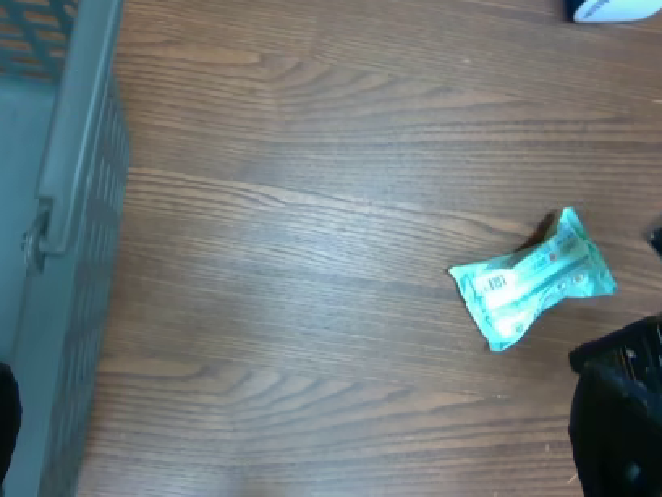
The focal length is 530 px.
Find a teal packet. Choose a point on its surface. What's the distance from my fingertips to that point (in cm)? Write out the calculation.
Where the fingertips would meet: pixel (282, 393), depth: about 9.5 cm
Teal packet: pixel (513, 285), depth: about 46.9 cm
Forward = object depth - fingertip depth = 46.9 - 9.5 = 37.4 cm
Right of the fingertips: about 20.3 cm
Down from the fingertips: about 3.6 cm
Total distance = sqrt(forward^2 + right^2 + down^2) = sqrt(37.4^2 + 20.3^2 + 3.6^2) = 42.7 cm
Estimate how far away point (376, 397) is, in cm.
46.1
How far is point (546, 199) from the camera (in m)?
0.501
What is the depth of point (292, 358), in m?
0.459
